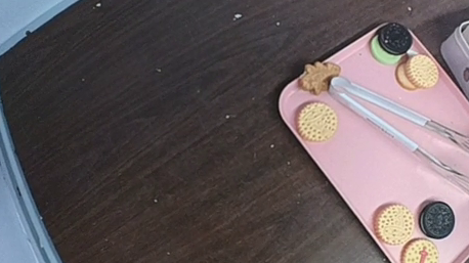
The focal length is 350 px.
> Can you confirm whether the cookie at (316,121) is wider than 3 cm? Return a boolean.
True
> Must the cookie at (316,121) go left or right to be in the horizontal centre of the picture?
left
